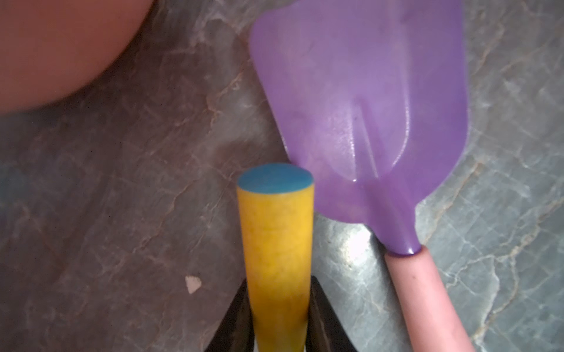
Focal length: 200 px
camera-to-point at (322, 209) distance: 8.9 cm.
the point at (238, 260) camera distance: 9.8 cm.
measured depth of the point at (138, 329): 10.2 cm.
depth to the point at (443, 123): 7.8 cm.
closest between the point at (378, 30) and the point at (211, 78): The point at (378, 30).
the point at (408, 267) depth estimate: 8.1 cm.
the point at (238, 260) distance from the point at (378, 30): 10.9 cm.
